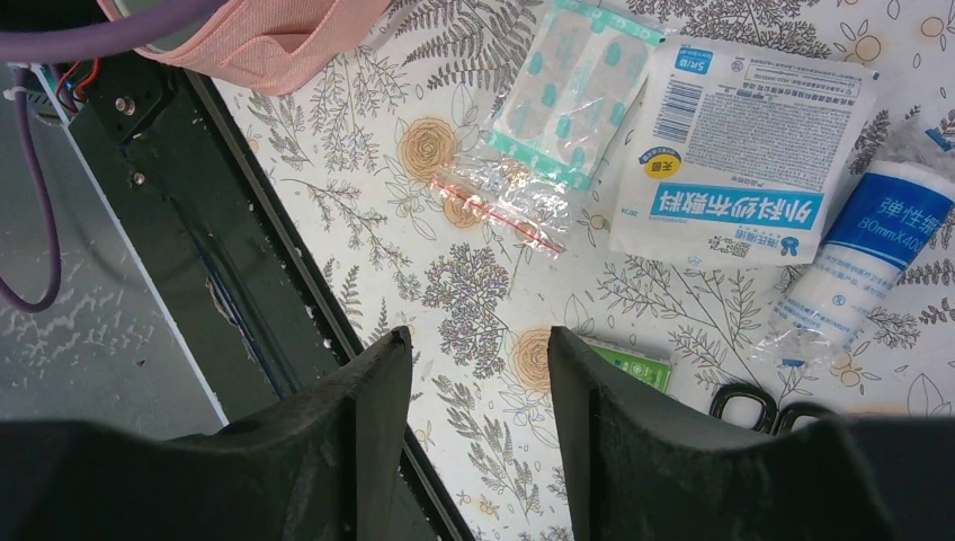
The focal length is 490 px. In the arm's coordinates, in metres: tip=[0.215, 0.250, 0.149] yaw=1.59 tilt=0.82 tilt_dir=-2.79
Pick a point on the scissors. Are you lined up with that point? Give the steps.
Scissors: pixel (774, 422)
Going straight down, the gripper lands at: (565, 280)
Error right in the picture ≈ 0.113 m
Error up in the picture ≈ -0.071 m
Picture right, in the arm's axes = (cos(yaw), sin(yaw)) = (cos(1.59), sin(1.59)) = (-0.019, 1.000)
Picture up, in the arm's axes = (-sin(yaw), cos(yaw)) = (-1.000, -0.019)
Move = error right * picture right + error up * picture up = 0.113 * (-0.019, 1.000) + (-0.071) * (-1.000, -0.019) = (0.069, 0.114) m
New position = tip + move = (0.215, 0.250) + (0.069, 0.114) = (0.284, 0.364) m
Distance to move = sqrt(0.069^2 + 0.114^2) = 0.133 m
Lined up (within 0.02 m)? 0.133 >= 0.02, so no
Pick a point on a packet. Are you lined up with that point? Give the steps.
Packet: pixel (753, 113)
Going straight down, the gripper lands at: (565, 280)
Error right in the picture ≈ 0.093 m
Error up in the picture ≈ 0.085 m
Picture right, in the arm's axes = (cos(yaw), sin(yaw)) = (cos(1.59), sin(1.59)) = (-0.019, 1.000)
Picture up, in the arm's axes = (-sin(yaw), cos(yaw)) = (-1.000, -0.019)
Move = error right * picture right + error up * picture up = 0.093 * (-0.019, 1.000) + 0.085 * (-1.000, -0.019) = (-0.087, 0.091) m
New position = tip + move = (0.215, 0.250) + (-0.087, 0.091) = (0.128, 0.341) m
Distance to move = sqrt((-0.087)^2 + 0.091^2) = 0.126 m
Lined up (within 0.02 m)? 0.126 >= 0.02, so no
